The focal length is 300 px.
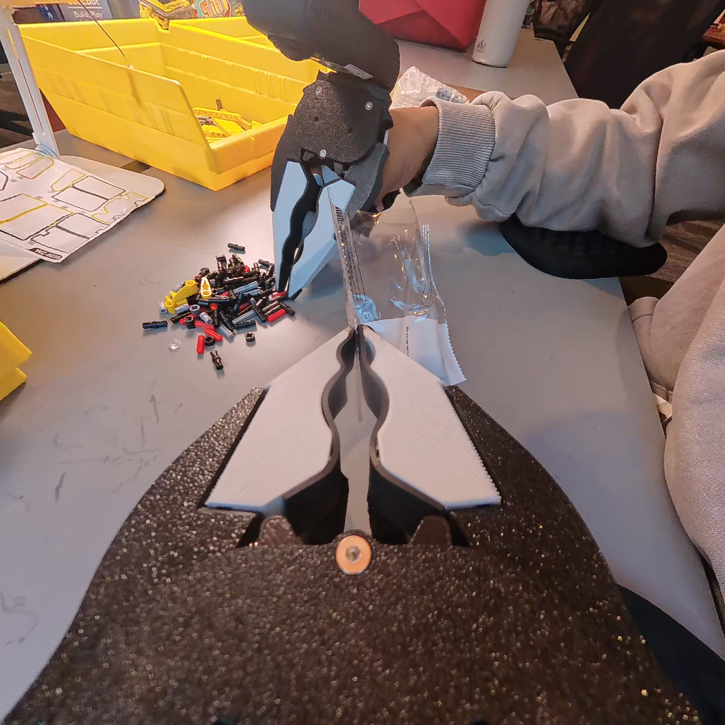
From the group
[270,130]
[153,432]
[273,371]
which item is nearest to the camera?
[153,432]

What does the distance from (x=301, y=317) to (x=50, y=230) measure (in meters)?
0.254

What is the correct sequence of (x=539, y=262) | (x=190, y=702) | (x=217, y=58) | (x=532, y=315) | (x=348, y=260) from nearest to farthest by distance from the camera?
1. (x=190, y=702)
2. (x=348, y=260)
3. (x=532, y=315)
4. (x=539, y=262)
5. (x=217, y=58)

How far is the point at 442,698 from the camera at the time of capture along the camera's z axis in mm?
38

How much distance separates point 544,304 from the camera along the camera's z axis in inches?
11.83

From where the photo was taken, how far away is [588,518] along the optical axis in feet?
0.594

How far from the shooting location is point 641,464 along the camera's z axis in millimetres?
206

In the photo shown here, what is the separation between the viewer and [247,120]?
483 millimetres

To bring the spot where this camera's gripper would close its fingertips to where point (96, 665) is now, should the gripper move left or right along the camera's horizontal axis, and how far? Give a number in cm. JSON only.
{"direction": "left", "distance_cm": 3.6}

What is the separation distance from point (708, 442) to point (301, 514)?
248 millimetres

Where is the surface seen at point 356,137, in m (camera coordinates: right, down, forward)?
(-0.004, -0.161, 0.217)

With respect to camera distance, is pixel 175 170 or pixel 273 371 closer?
pixel 273 371

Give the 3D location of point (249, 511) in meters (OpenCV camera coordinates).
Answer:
(-0.023, 0.031, 0.063)

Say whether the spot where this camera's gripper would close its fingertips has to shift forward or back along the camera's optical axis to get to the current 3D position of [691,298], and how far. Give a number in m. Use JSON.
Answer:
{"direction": "forward", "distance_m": 0.083}

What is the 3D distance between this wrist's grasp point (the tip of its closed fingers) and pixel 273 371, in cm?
9.9

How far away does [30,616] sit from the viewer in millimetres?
133

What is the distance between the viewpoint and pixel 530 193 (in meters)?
0.309

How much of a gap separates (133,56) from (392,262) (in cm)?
60.0

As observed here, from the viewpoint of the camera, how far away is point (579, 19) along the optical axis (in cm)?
210.4

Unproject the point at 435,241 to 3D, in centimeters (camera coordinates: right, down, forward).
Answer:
(8.4, -14.0, 35.0)

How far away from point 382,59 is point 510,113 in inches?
5.36

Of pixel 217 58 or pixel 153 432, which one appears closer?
pixel 153 432

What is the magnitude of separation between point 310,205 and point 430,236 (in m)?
0.159

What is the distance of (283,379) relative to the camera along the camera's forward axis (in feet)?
0.331

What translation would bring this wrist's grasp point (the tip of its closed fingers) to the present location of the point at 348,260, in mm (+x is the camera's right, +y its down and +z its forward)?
(-7, -38, 4)

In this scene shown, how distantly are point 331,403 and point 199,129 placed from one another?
14.14 inches
